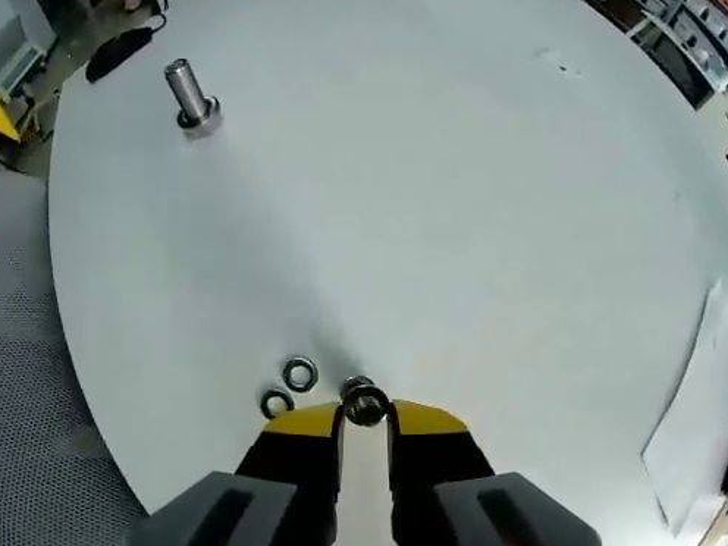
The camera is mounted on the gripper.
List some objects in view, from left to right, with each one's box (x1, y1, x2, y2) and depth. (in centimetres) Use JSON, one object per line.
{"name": "silver metal bolt", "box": [164, 59, 222, 138], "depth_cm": 19.6}
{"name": "silver metal bolt", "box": [339, 376, 389, 426], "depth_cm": 12.2}

